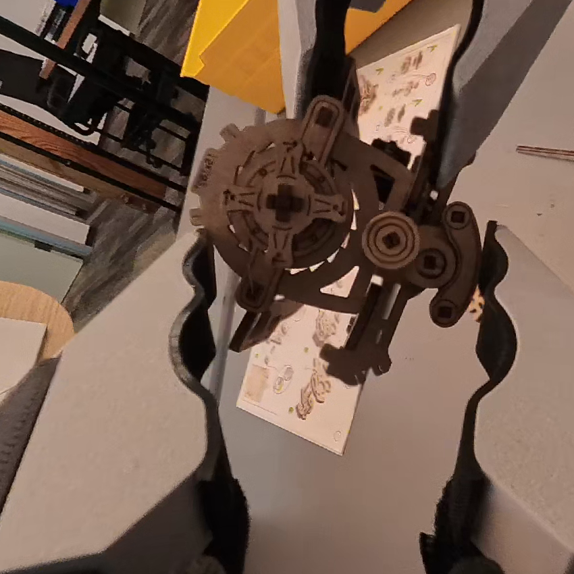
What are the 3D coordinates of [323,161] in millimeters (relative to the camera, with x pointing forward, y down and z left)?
(127, -30, -10)

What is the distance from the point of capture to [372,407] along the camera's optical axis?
321mm

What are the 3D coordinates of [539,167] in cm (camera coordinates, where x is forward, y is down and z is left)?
(27.6, -6.4, -13.8)

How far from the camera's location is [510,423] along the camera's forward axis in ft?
0.245

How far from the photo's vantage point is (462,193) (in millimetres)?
317

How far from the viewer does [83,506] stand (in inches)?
2.82

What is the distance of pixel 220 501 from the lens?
8.2cm

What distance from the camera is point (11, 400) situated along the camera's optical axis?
0.291 feet

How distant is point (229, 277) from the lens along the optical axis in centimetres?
46.4

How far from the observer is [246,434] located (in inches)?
16.71

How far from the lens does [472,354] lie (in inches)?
10.77
